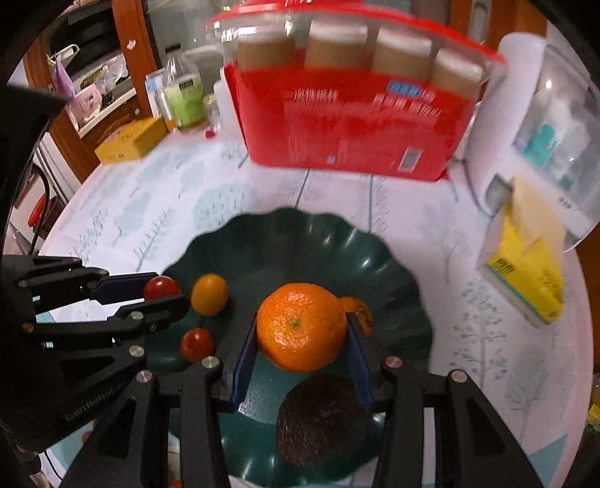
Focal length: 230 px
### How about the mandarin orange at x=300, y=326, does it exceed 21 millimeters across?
Yes

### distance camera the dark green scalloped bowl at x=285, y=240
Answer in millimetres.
218 millimeters

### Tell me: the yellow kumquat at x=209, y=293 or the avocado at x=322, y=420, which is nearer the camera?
The avocado

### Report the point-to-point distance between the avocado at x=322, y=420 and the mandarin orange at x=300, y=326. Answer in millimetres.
60 millimeters

